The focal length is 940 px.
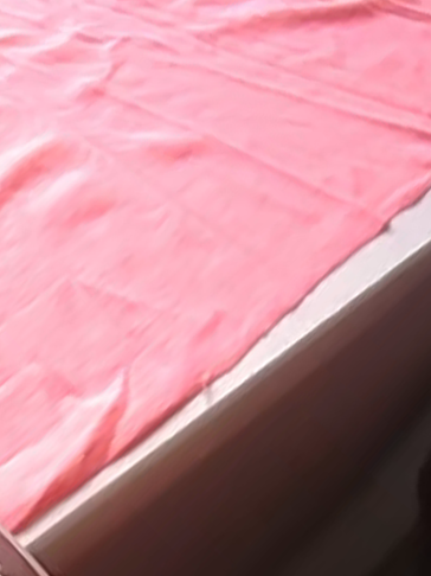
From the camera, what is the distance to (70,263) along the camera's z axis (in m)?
0.360

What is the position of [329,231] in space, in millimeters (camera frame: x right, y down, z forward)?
(46, -23, 387)

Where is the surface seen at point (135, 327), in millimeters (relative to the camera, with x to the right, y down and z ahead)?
(-29, 14, 344)

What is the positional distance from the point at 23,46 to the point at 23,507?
23.0 centimetres

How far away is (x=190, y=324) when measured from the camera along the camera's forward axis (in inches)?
13.73

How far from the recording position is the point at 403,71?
45.8 centimetres

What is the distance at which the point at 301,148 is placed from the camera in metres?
0.415

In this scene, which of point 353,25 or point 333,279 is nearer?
point 333,279

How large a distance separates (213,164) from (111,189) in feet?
0.151

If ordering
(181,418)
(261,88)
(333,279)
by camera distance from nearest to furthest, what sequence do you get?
(181,418), (333,279), (261,88)

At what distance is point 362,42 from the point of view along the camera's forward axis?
46.6 centimetres

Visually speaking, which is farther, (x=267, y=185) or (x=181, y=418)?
(x=267, y=185)

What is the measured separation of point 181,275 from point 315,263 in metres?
0.054

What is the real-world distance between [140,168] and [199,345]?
0.298 feet

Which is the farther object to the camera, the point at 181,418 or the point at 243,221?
the point at 243,221

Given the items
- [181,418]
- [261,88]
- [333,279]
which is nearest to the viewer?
[181,418]

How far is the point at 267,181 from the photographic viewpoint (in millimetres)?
400

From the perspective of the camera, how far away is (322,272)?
1.225 feet

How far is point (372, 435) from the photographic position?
76.7 cm

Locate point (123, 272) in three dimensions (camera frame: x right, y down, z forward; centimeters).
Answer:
(-3.5, -0.6, 36.0)

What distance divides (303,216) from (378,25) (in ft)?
0.470

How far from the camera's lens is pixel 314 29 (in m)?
0.464

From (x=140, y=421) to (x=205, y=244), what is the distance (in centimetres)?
8.4
